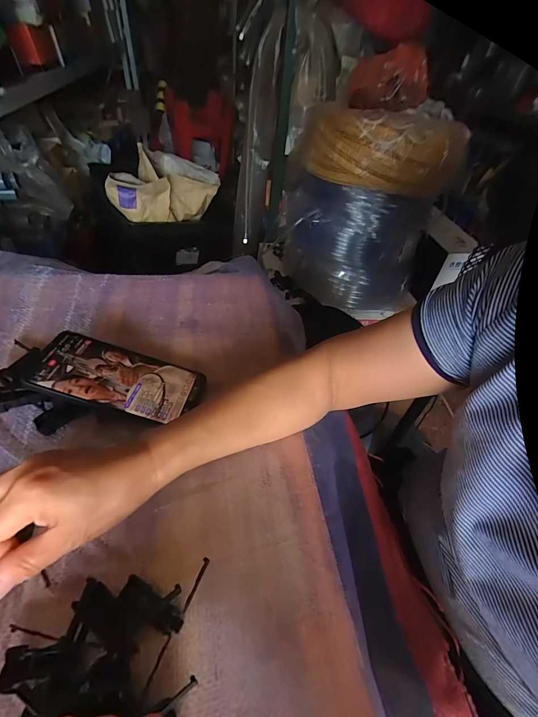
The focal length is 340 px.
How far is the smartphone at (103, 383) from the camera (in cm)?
35.4
